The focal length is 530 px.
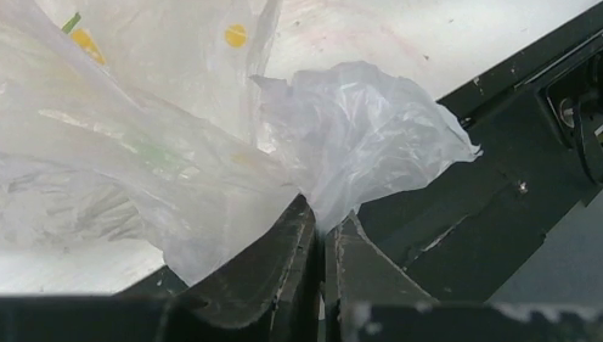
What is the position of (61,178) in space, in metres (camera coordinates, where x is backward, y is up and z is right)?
(-0.329, -0.004, -0.144)

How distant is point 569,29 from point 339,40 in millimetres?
297

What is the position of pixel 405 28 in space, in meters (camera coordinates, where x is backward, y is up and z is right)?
(-0.449, 0.125, 0.092)

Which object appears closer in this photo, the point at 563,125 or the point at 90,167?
the point at 90,167

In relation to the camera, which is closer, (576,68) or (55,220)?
(55,220)

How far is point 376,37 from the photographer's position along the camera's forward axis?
435 millimetres

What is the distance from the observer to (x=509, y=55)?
50.2 cm

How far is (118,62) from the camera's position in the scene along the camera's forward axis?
350 millimetres

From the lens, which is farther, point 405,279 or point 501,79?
point 501,79

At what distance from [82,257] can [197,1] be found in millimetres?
185

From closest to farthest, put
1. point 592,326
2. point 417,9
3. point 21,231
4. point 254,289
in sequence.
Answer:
point 592,326, point 254,289, point 21,231, point 417,9

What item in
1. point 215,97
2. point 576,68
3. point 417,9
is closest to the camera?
point 215,97

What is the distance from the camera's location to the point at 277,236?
0.11m

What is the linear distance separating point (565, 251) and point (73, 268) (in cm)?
42.9

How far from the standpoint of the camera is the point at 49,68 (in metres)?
0.33

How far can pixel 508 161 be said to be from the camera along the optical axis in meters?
0.48

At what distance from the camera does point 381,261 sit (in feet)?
0.31

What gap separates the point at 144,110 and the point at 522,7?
15.41 inches

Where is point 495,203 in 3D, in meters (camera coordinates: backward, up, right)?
(-0.461, -0.029, 0.174)

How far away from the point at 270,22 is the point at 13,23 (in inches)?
6.47

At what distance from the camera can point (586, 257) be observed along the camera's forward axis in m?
0.51

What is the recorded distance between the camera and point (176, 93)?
0.36 metres
